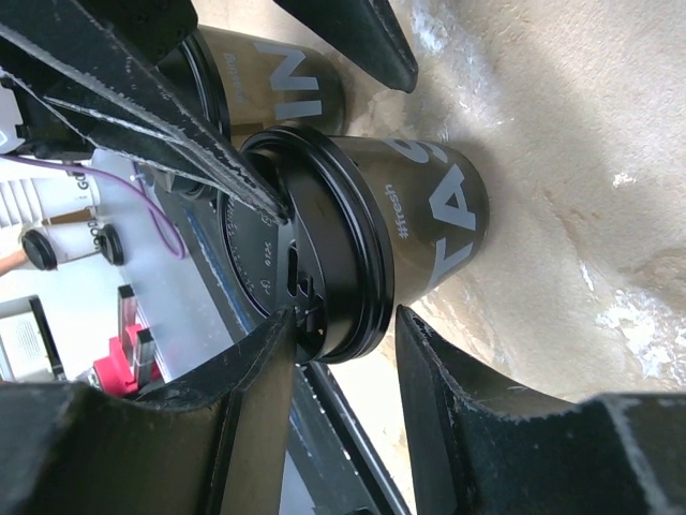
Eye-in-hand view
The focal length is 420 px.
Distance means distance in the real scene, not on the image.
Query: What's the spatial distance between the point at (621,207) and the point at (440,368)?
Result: It's about 114 millimetres.
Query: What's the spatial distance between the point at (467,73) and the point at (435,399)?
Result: It's about 159 millimetres.
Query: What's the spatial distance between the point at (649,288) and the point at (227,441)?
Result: It's about 160 millimetres.
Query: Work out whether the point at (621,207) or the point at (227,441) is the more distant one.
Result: The point at (621,207) is more distant.
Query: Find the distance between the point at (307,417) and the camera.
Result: About 402 millimetres from the camera.
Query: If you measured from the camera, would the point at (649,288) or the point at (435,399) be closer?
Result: The point at (435,399), by the look of it.
